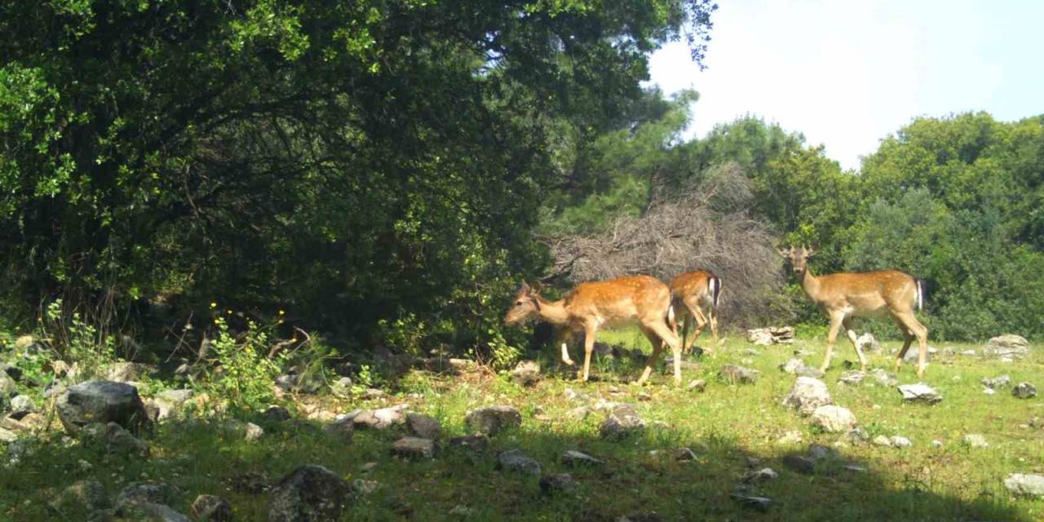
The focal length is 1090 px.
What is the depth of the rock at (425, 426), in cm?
1013.3
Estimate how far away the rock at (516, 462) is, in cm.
893.8
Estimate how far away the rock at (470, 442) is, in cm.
950.0
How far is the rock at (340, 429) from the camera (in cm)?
1003.1
